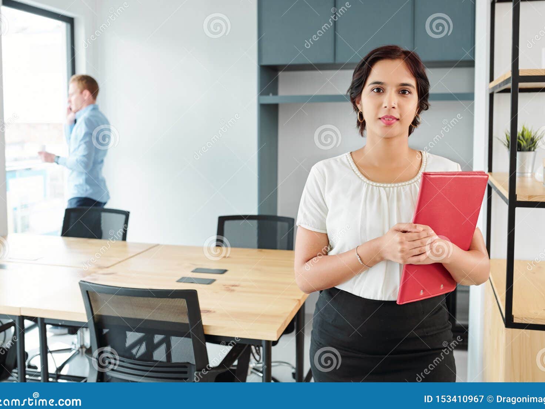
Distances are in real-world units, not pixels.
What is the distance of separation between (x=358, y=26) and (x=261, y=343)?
247cm

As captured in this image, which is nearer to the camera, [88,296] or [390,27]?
[88,296]

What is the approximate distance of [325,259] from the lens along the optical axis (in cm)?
137

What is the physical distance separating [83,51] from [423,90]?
4031mm

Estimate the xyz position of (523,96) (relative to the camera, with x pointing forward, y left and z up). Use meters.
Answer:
(2.62, -1.19, 0.51)

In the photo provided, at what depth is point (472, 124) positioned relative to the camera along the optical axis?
405 centimetres

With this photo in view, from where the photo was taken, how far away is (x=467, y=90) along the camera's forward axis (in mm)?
4034

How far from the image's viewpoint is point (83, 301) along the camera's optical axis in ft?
6.71

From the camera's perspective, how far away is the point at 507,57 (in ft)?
9.07

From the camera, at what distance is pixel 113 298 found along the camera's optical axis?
6.20 feet

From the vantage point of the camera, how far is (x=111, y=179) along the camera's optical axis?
5003mm

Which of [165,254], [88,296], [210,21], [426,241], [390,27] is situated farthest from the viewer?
[210,21]

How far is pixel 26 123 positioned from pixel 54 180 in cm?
59

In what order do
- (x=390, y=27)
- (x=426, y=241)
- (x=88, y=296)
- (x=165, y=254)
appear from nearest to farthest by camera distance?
1. (x=426, y=241)
2. (x=88, y=296)
3. (x=165, y=254)
4. (x=390, y=27)

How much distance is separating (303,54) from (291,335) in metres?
2.03

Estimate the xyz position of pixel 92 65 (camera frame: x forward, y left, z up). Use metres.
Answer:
(4.86, 1.58, 1.22)

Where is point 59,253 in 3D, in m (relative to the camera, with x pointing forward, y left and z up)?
(3.06, 1.18, -0.27)

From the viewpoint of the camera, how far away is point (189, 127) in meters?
4.71

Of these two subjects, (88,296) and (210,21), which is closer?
(88,296)

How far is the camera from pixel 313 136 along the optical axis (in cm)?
439

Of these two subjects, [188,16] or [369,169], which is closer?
[369,169]

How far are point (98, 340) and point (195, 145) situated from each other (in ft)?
9.48
